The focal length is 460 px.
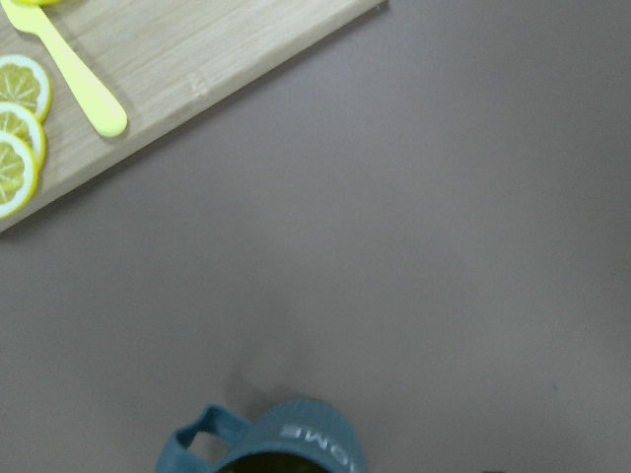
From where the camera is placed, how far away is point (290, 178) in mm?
307

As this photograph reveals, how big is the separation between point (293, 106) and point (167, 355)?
0.187 meters

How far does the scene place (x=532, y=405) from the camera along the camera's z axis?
0.911 feet

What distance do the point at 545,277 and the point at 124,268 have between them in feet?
0.901

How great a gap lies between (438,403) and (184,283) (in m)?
0.180

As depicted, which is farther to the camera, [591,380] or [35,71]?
[35,71]

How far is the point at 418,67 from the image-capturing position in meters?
0.308

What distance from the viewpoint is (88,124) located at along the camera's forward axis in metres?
0.304

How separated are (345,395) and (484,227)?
139 millimetres

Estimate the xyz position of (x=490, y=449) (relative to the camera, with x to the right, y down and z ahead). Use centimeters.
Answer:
(10.6, 13.1, 27.7)

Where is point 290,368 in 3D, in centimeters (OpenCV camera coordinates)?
(-1.7, 8.5, 29.2)

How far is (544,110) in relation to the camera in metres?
0.298

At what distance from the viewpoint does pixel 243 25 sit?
0.305 metres

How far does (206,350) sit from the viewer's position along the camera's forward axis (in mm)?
298

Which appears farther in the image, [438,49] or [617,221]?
[438,49]

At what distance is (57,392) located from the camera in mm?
303

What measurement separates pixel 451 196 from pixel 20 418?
32.1 centimetres

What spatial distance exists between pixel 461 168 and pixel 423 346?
11.7 cm

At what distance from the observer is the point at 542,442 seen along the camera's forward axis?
0.901ft

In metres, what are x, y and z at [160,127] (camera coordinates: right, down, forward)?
(-0.105, -0.072, 0.306)
